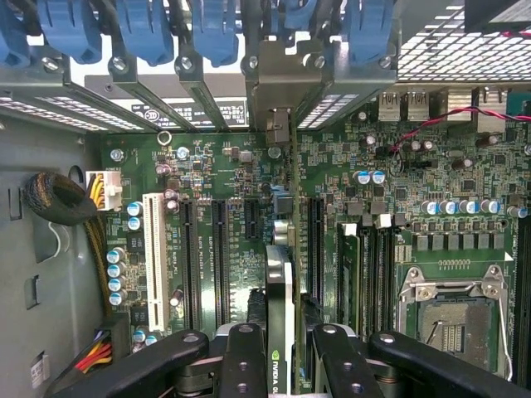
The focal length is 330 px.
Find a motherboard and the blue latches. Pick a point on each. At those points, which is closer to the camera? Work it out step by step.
Motherboard: at (216, 166), depth ≈ 20.9 cm
Blue latches: at (150, 34), depth ≈ 8.6 cm
Depths: 8.6 < 20.9
Closer to the camera: blue latches
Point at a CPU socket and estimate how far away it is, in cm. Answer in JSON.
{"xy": [452, 318], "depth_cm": 22.0}
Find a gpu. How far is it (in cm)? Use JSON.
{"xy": [280, 278], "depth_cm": 14.2}
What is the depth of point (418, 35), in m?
0.11
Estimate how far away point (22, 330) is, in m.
0.15
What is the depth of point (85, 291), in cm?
19.7
